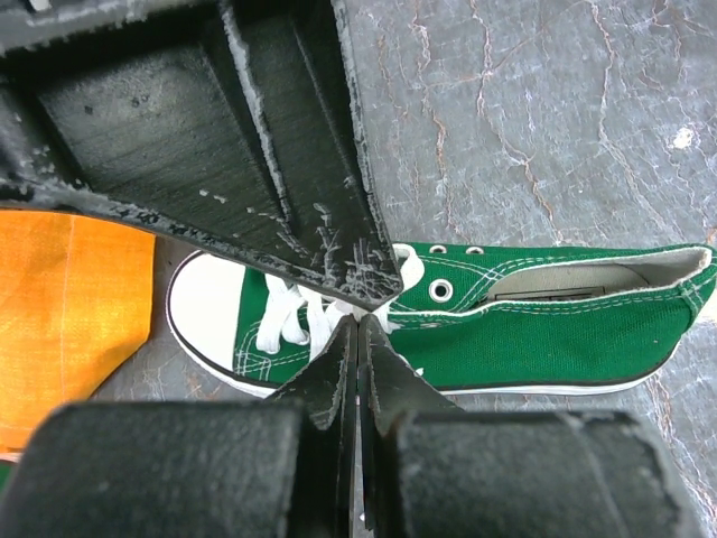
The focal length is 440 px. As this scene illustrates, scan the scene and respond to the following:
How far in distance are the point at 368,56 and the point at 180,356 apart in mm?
239

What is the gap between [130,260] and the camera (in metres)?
0.27

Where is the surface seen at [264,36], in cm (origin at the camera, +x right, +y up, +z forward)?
(-2.0, 4.7, 8.7)

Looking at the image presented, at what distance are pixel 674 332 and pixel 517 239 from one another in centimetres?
9.3

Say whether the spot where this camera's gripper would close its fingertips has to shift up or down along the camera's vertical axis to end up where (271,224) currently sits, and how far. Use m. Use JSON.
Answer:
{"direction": "up", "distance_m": 0.029}

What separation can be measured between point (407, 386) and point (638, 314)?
0.12 meters

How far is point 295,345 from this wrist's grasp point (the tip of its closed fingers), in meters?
0.08

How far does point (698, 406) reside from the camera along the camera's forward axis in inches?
7.80

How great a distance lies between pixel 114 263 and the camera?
10.39 inches

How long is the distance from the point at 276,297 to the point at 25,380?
0.16 meters

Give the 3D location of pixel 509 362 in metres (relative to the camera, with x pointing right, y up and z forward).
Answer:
(0.062, -0.040, 0.190)

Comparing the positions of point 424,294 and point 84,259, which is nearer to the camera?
point 424,294

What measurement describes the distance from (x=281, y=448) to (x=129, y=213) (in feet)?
0.20

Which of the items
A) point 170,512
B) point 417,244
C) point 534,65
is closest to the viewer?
point 170,512

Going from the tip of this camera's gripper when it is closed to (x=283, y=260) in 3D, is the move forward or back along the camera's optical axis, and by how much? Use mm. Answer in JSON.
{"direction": "back", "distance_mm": 50}

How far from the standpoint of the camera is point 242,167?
0.09m

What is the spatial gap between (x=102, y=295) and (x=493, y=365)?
222 millimetres

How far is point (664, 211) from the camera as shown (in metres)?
0.23

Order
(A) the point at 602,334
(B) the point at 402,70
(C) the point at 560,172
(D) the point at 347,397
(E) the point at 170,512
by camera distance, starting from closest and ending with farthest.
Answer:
1. (E) the point at 170,512
2. (D) the point at 347,397
3. (A) the point at 602,334
4. (C) the point at 560,172
5. (B) the point at 402,70

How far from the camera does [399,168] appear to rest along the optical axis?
0.28 metres

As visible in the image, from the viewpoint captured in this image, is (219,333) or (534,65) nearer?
(219,333)

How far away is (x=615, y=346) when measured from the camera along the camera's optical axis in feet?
0.57

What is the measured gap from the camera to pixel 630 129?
24.6 cm

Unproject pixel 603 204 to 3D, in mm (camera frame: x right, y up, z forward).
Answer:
(129, 36, 237)

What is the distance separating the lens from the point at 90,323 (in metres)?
0.25

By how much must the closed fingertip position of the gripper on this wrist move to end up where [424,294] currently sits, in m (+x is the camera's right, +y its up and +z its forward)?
(0.026, 0.009, 0.033)

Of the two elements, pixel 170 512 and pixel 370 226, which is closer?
pixel 170 512
